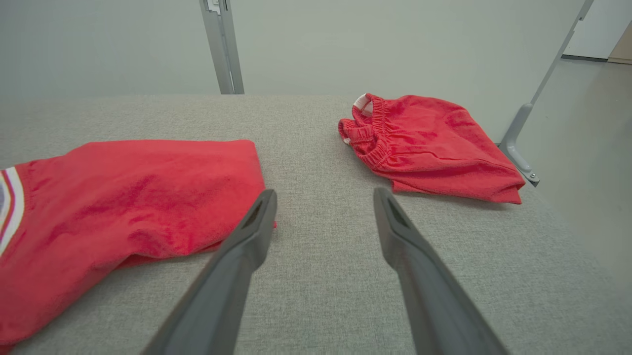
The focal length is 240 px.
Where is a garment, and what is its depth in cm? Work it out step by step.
Pixel: (415, 137)
Endpoints: (341, 137), (501, 153)
Apparent size = sqrt((501 - 341)^2 + (153 - 137)^2) = 161 px
Real size: about 18.8 cm
Depth = focal length * real size / apparent size = 240 * 18.8 / 161 = 28.0 cm
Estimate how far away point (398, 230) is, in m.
0.084
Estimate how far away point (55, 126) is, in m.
0.330
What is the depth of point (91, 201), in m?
0.181
